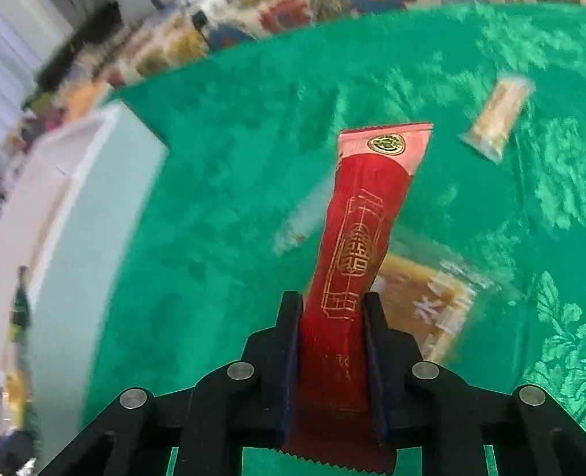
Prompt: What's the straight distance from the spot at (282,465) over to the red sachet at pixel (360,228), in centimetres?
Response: 19 cm

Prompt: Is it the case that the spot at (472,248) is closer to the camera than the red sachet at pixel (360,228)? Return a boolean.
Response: false

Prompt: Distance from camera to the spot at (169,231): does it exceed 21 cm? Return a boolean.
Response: true

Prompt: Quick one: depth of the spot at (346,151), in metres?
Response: 0.14 m

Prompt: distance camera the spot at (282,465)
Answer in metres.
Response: 0.21 m

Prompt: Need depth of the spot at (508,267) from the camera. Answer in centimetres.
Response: 21 cm

